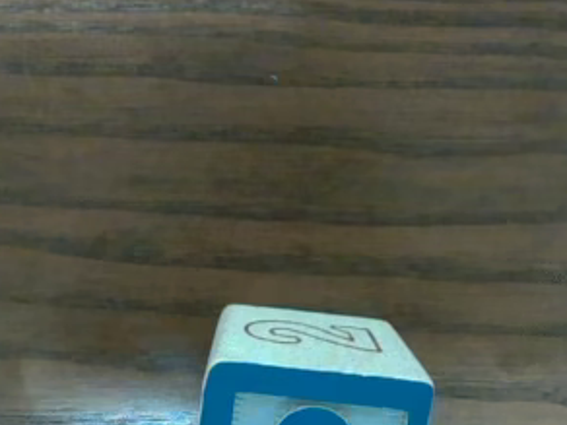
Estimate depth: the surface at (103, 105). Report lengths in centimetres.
Looks like 10.5 cm.
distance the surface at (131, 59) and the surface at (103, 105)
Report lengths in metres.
0.009 m or so.
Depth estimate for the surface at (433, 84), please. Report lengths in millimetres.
Roughly 108 mm.
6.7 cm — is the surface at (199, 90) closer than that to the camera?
No
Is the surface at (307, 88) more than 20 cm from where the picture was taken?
No
